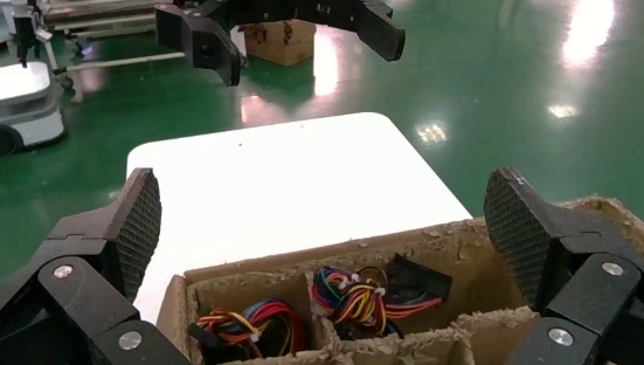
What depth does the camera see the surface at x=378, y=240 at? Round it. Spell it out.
forty-six centimetres
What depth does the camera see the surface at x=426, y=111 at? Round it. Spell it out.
two hundred sixty-four centimetres
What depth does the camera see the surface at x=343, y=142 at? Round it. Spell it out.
one hundred eight centimetres
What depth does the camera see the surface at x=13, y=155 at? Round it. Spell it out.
two hundred thirty-eight centimetres
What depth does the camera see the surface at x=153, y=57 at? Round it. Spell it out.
three hundred nineteen centimetres
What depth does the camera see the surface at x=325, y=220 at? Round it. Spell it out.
eighty-eight centimetres
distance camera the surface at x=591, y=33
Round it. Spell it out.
three hundred forty centimetres
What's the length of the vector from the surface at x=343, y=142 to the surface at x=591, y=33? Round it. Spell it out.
three hundred two centimetres
